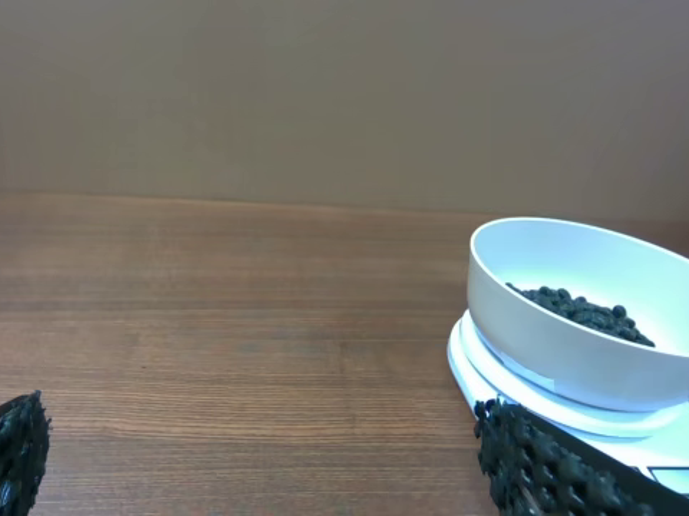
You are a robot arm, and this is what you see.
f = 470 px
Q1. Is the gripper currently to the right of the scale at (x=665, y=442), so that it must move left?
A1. No

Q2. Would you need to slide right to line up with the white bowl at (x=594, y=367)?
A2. Yes

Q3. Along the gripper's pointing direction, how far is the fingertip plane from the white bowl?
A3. Roughly 5.0 in.

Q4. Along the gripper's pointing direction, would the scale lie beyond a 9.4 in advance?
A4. No

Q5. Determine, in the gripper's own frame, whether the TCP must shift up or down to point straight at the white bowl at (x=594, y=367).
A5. Move the gripper down.

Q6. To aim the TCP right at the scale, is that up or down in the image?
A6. Down, in the image.

